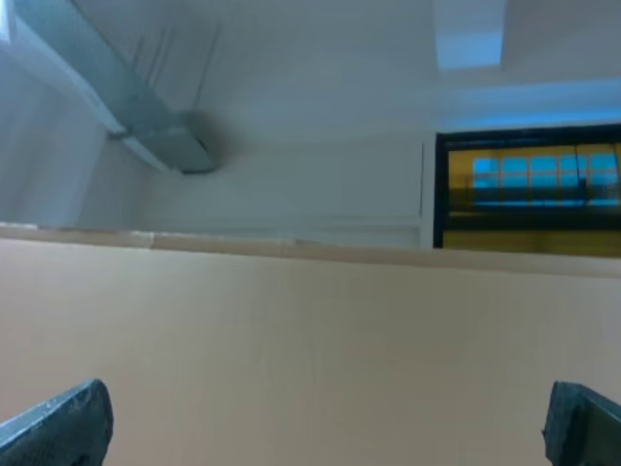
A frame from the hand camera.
Say which is nearer to the lens: the point at x=387, y=349 or the point at x=364, y=178.
Answer: the point at x=387, y=349
The point at x=522, y=418 further away than the point at x=47, y=54?
Answer: no
what depth is the point at x=573, y=81 at
(in inches)
Answer: 83.8 inches
What distance is the point at x=433, y=295 from the camera at in inches?
Answer: 28.4 inches
What's the camera depth reading for the point at x=268, y=254 in inches?
Answer: 32.4 inches
Estimate how far the point at x=47, y=54 lies from the point at x=433, y=295 in the physical scene. (in inches)
Answer: 87.9 inches
